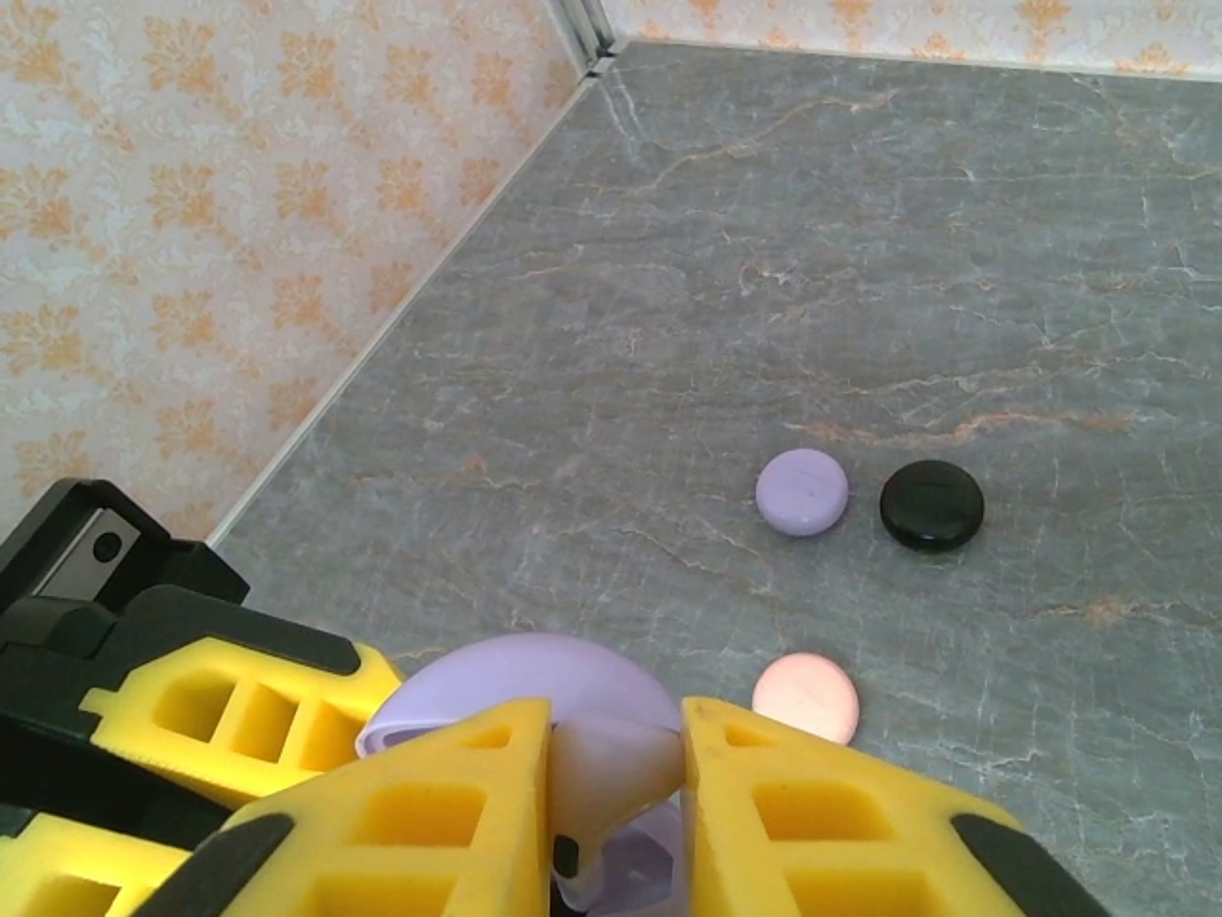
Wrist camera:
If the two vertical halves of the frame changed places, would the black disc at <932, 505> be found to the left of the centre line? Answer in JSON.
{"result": "yes"}
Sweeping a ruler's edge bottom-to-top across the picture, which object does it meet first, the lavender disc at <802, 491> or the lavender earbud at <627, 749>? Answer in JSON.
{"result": "the lavender earbud"}
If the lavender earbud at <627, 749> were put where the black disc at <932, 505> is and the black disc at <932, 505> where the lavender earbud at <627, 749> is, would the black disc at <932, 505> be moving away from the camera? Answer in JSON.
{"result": "no"}
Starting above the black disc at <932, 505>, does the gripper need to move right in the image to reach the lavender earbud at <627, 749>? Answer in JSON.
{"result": "no"}
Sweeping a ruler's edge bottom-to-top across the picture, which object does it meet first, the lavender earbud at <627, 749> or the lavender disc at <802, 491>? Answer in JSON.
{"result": "the lavender earbud"}
